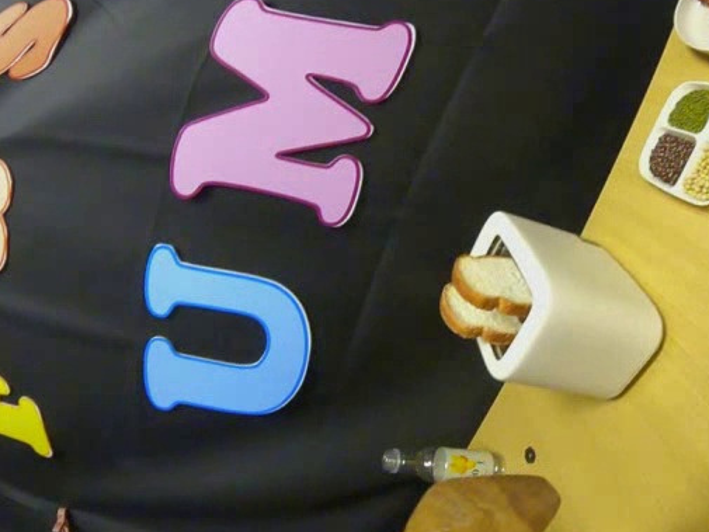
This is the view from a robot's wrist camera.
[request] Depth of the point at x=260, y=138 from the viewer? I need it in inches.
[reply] 24.2 in
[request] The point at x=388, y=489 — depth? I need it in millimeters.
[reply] 806 mm
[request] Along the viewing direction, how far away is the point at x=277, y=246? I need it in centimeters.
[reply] 66.5 cm
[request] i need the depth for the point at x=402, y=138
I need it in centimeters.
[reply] 61.6 cm
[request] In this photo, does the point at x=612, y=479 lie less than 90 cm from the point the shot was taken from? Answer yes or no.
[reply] Yes
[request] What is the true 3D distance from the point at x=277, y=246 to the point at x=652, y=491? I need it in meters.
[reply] 0.600 m
